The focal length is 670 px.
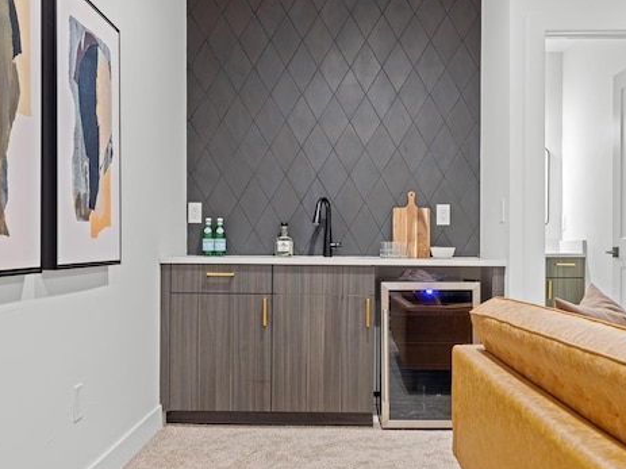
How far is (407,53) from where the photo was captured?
13.4 feet

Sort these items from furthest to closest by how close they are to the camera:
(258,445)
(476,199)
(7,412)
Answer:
(476,199) → (258,445) → (7,412)

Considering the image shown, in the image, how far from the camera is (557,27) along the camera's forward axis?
135 inches

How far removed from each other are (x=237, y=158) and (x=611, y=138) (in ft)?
8.53

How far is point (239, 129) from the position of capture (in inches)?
162

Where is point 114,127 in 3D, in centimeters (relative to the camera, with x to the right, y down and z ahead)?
(-80, -43, 272)

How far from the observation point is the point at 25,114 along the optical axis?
76.6 inches

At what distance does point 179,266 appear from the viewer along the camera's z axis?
3.53 metres

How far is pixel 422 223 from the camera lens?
157 inches

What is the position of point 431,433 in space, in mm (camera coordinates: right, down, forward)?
(620, 1036, 3425)

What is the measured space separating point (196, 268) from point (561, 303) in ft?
6.99

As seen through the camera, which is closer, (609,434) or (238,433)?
(609,434)

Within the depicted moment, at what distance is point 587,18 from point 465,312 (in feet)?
5.43

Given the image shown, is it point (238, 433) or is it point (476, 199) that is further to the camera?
point (476, 199)

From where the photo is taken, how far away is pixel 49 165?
212 centimetres

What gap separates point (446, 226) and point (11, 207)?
9.05 feet

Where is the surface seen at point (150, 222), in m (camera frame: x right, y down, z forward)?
(-0.81, -0.06, 3.35)

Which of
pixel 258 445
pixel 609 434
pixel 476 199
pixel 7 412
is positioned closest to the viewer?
pixel 609 434

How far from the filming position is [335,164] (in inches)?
161

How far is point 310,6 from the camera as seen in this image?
409 cm

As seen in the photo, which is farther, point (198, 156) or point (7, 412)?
point (198, 156)

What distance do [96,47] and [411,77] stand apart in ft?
6.96

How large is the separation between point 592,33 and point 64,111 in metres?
2.67
